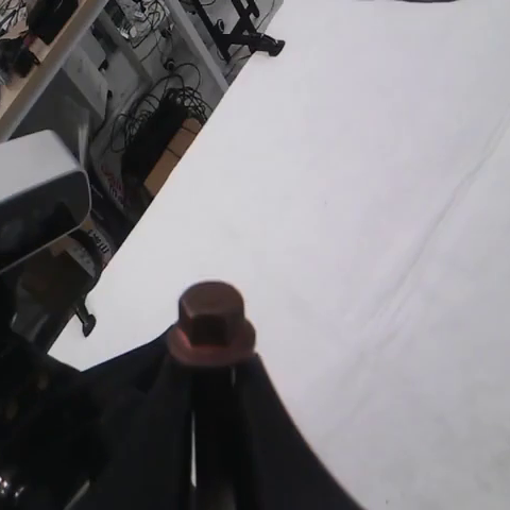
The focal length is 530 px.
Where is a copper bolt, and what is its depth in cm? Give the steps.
Position in the image: (211, 334)
Edges: (211, 282), (211, 366)
Apparent size = 366 - 282 = 84 px
Physical size ≈ 1.7 cm
Distance = focal length · physical size / apparent size = 530 · 1.7 / 84 = 10.7 cm
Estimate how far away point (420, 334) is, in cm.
38.4
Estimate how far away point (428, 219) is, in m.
0.433
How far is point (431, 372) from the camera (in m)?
0.363
